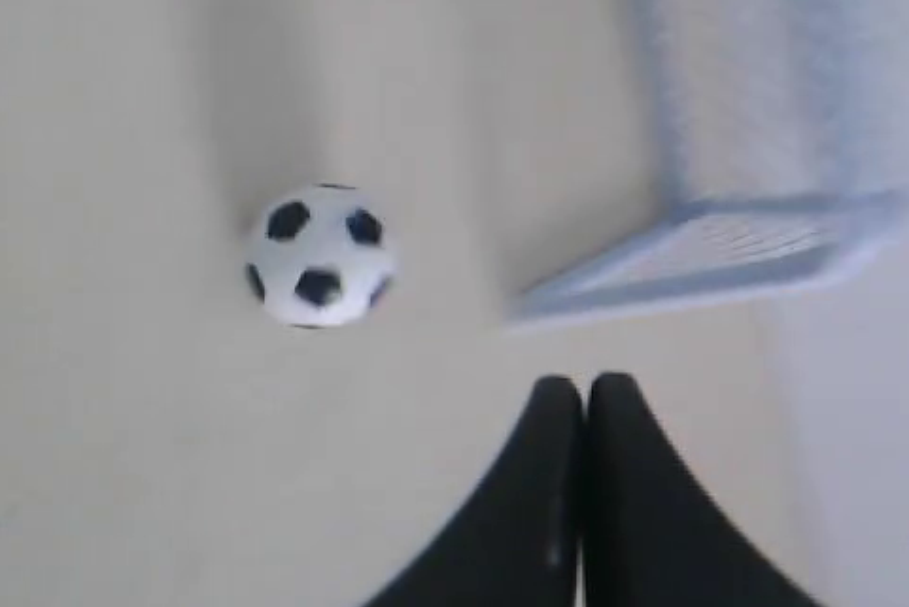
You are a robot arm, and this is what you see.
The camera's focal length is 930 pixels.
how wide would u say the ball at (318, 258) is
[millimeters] 38 mm
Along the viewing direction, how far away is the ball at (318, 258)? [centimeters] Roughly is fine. 24 cm
